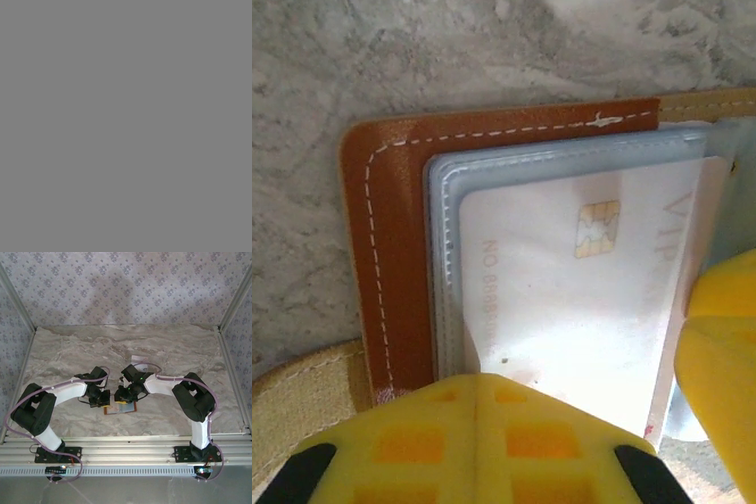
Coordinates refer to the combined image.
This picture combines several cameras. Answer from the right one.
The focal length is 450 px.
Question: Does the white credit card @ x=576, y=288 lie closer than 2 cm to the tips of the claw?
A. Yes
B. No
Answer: B. No

